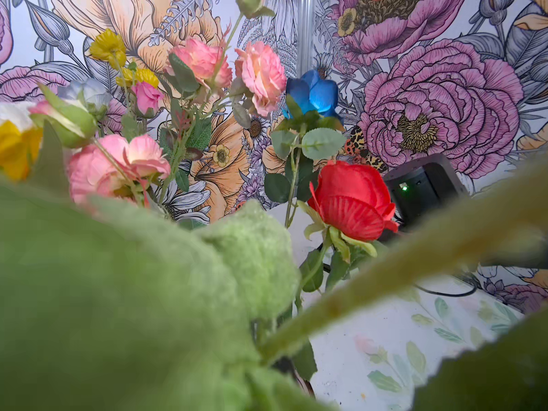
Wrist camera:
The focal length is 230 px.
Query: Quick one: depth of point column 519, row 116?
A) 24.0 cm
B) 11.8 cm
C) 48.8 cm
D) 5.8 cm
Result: C) 48.8 cm
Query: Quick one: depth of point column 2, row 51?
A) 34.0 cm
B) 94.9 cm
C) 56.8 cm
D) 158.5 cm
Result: A) 34.0 cm
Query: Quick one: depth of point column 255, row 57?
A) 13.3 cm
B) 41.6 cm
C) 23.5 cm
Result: C) 23.5 cm
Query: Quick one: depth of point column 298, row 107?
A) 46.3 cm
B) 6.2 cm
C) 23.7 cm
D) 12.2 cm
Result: C) 23.7 cm
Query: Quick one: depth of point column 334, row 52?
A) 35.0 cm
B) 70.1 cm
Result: B) 70.1 cm
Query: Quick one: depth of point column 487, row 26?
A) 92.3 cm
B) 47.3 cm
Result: B) 47.3 cm
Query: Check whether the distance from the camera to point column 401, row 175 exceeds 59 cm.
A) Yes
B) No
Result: B) No
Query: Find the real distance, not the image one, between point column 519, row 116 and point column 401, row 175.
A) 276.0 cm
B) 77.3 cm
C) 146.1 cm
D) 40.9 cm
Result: D) 40.9 cm
